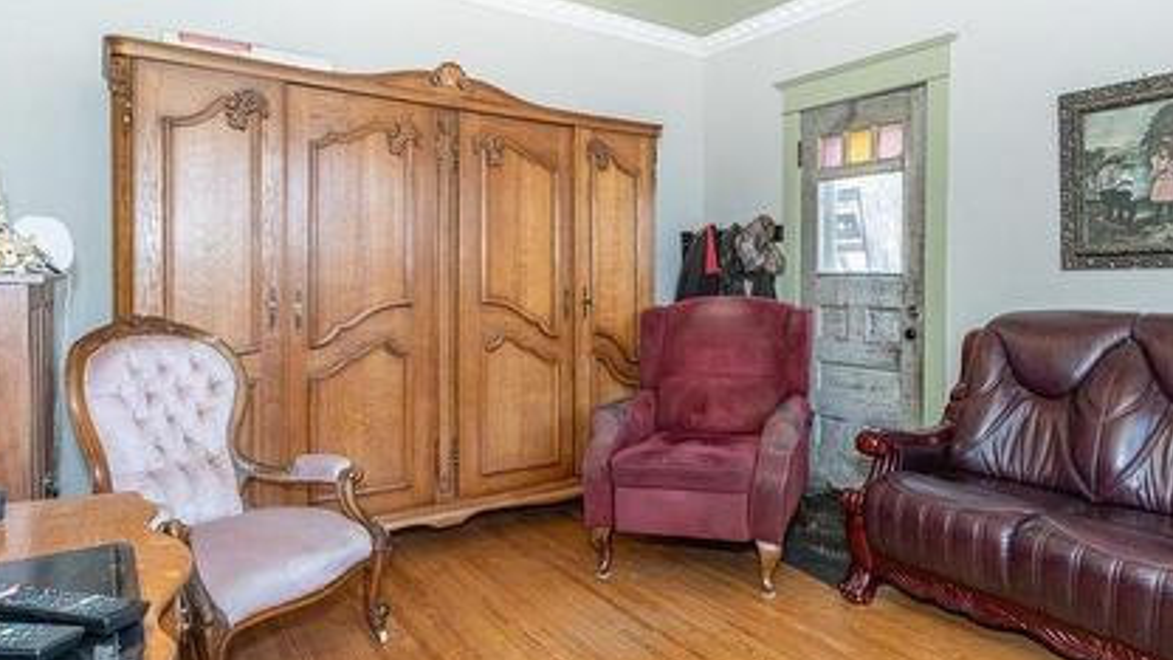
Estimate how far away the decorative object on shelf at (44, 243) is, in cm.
265.6
